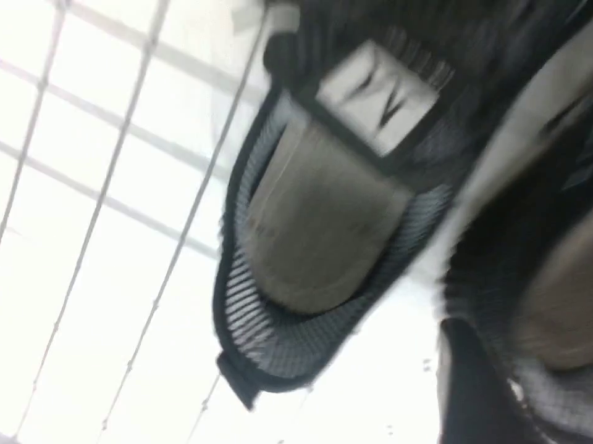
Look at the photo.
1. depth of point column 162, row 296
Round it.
It's roughly 29 cm from the lens.
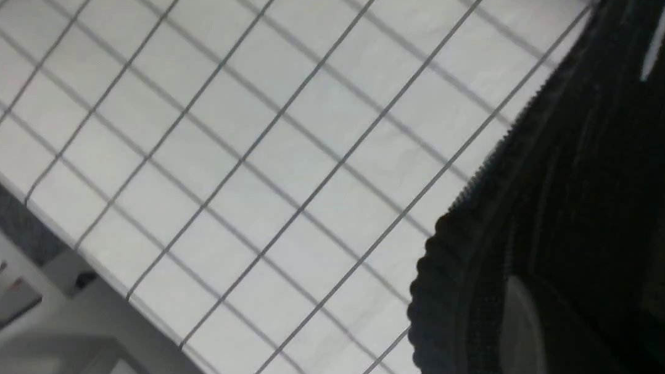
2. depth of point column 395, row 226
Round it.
It's roughly 32 cm from the lens.
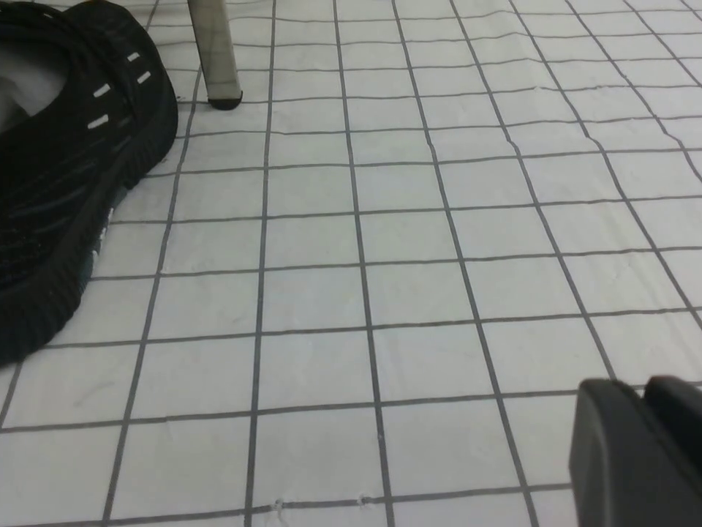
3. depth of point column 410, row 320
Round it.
It's roughly 30 cm from the lens.
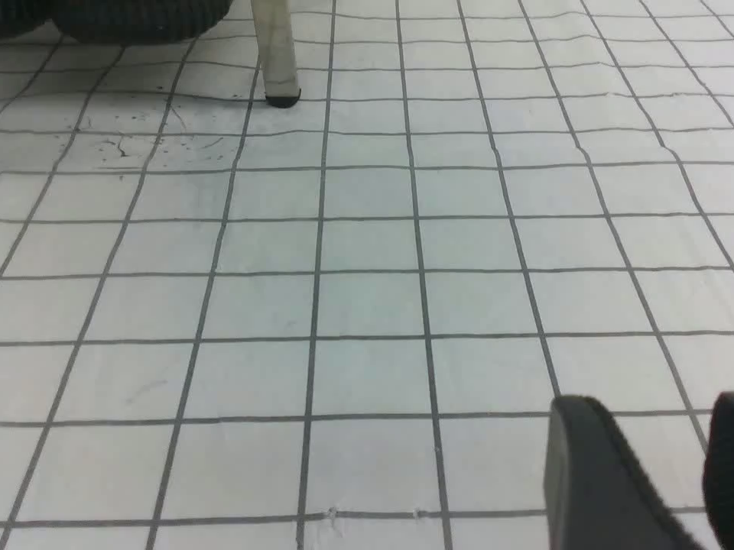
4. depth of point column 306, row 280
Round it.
It's roughly 33 cm from the lens.
